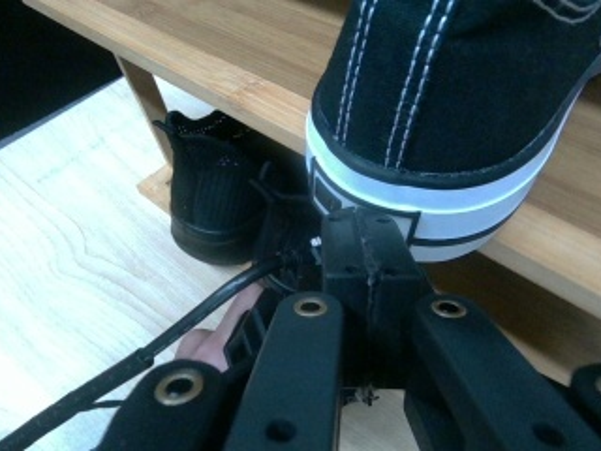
Question: Say which is more distant from the camera: pixel [566, 226] or pixel [21, 378].
Answer: Pixel [21, 378]

Question: Need depth of pixel [201, 109] from the camera. Roughly is fine.
Answer: 460mm

Question: Determine the distance from pixel [21, 378] to pixel [566, 226]. Roughly is fine.
Answer: 354mm

Question: What's the depth to pixel [449, 83]? Roughly is fine.
Answer: 103mm

Question: Estimate how far from the lens pixel [380, 423] is. Roughly is fine.
Answer: 265mm

Question: Depth of pixel [169, 267] from the viewer? Roughly is fine.
Answer: 349mm

Question: How far does pixel [333, 177] lie from the point of view of this shot? Roughly is fine.
Answer: 121mm

